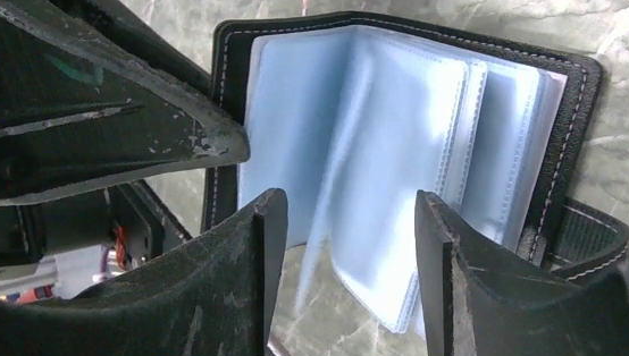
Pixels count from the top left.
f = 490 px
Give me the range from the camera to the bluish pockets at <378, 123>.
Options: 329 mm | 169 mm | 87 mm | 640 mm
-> 169 mm
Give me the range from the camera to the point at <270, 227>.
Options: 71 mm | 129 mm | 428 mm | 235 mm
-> 129 mm
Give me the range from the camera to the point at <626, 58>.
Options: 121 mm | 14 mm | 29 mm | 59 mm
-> 121 mm
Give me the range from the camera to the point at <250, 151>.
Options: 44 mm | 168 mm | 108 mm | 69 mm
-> 168 mm
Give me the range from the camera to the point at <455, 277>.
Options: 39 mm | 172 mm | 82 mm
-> 82 mm
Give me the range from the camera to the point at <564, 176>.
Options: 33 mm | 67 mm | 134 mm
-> 134 mm
